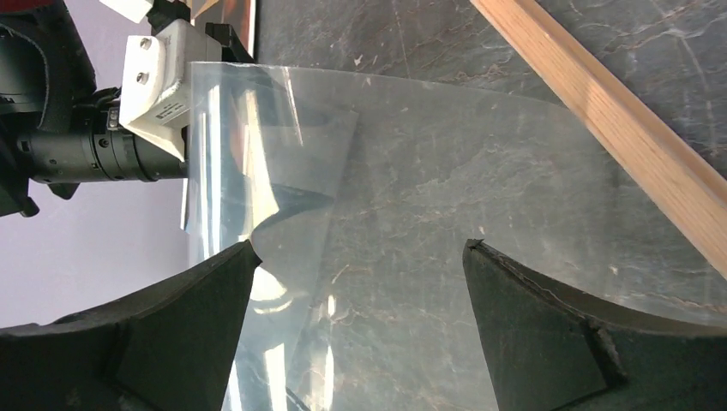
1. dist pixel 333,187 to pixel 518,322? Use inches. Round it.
I get 10 inches.
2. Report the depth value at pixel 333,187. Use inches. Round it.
14 inches or so.
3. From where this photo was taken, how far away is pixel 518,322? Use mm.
98 millimeters or so.
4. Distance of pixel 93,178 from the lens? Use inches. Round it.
10 inches, roughly.
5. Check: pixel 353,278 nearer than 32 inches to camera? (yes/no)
Yes.
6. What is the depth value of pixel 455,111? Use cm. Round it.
About 24 centimeters.
